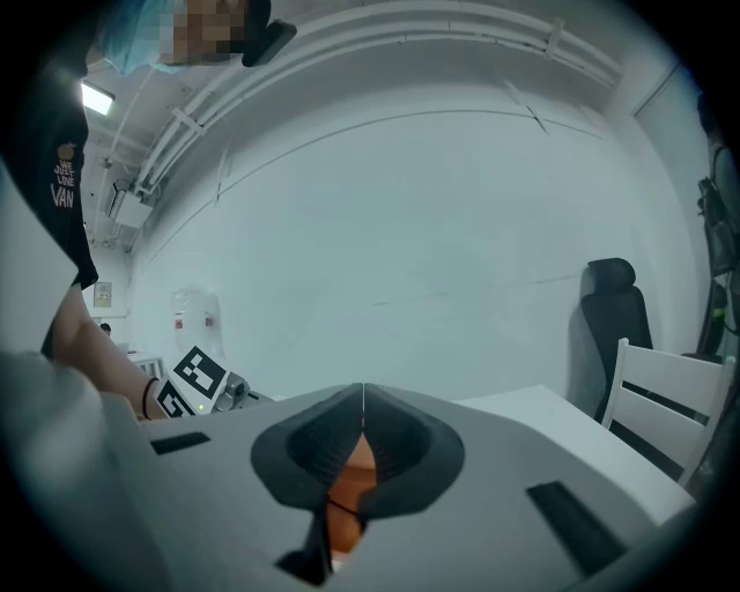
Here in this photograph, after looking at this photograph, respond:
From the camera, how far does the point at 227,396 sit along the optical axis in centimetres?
16.7

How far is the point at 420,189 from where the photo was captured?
718mm

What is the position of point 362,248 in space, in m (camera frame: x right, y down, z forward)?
(-0.030, -0.216, 0.765)

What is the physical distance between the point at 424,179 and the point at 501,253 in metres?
0.48

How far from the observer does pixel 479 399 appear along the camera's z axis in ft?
1.31

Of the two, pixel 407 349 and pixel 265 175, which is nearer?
pixel 407 349

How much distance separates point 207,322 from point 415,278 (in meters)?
1.33

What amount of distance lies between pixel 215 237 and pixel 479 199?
5.513ft

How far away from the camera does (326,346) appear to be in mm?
783

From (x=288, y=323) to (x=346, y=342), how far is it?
0.32 metres

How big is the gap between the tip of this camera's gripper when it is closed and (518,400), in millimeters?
512

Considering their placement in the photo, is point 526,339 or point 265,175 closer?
point 526,339

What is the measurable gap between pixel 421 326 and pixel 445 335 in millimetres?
108

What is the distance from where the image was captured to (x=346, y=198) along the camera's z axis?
79.4 centimetres

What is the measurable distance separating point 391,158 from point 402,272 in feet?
1.97

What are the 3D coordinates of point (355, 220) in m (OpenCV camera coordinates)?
(-0.064, -0.355, 0.778)

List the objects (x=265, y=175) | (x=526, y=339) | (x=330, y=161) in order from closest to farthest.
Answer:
(x=526, y=339) < (x=330, y=161) < (x=265, y=175)

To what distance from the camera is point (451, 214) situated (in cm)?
68.5

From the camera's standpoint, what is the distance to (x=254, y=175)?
962 millimetres

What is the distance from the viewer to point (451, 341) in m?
0.67

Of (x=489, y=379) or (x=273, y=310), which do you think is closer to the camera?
(x=489, y=379)

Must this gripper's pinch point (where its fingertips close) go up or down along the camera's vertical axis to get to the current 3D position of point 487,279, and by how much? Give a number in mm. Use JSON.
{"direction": "up", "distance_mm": 123}

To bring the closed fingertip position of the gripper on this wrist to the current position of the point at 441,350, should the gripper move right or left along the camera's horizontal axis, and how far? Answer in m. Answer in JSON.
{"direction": "right", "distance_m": 0.303}

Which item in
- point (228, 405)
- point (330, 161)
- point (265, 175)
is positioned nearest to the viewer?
point (228, 405)

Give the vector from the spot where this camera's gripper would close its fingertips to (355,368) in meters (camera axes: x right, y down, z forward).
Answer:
(-0.054, 0.270, 0.643)

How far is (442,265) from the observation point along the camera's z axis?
68.8 cm

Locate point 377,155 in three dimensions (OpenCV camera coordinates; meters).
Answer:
(0.043, -0.736, 0.770)
